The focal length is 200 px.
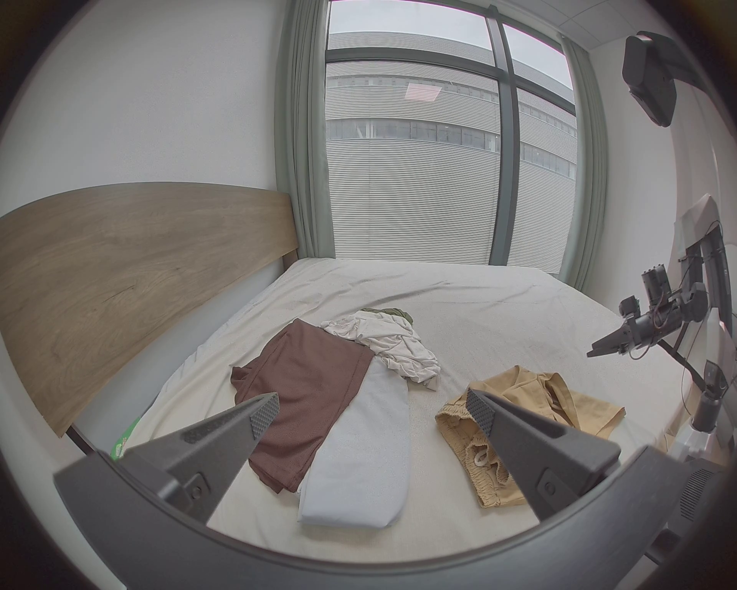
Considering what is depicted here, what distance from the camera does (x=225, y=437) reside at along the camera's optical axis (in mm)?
48

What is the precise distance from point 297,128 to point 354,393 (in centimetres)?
146.6

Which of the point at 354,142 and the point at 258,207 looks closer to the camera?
the point at 258,207

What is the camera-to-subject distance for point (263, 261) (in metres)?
0.918

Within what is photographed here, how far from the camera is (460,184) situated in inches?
51.36

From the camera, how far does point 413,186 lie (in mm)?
1323

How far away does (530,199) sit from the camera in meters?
1.218

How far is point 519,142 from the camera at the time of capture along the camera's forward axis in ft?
3.368

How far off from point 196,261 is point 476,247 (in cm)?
176.3

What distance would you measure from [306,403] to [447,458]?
263 millimetres

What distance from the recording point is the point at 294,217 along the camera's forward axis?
128.3cm

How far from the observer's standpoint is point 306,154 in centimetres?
107.8

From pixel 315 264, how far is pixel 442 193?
1.054 meters

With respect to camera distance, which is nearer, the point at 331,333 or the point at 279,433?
the point at 279,433

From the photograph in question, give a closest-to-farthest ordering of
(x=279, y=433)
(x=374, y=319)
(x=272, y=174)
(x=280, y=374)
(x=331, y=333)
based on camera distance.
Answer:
(x=279, y=433)
(x=280, y=374)
(x=331, y=333)
(x=374, y=319)
(x=272, y=174)

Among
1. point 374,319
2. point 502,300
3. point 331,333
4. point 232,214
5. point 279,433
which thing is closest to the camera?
point 279,433

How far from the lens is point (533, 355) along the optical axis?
1.535 ft

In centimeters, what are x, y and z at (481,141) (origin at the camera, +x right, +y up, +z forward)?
(87.6, 118.6, 116.2)

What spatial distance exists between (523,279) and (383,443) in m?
1.316

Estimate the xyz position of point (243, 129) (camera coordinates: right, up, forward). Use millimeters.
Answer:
(-621, 827, 706)

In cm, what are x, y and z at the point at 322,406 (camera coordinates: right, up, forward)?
(-8.1, -19.8, 32.3)

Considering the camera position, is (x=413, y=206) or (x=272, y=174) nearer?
(x=272, y=174)

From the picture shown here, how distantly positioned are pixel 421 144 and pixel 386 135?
0.261m
